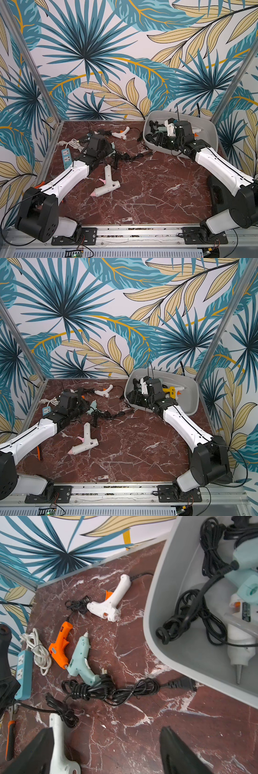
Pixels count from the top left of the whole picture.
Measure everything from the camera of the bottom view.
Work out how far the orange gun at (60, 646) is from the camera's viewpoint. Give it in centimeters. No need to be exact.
44
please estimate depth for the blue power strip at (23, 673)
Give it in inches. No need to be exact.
19
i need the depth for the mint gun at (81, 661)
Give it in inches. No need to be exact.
15
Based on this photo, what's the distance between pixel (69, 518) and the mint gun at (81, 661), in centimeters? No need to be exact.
34
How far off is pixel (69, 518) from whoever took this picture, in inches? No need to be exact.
15
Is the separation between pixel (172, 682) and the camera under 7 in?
no
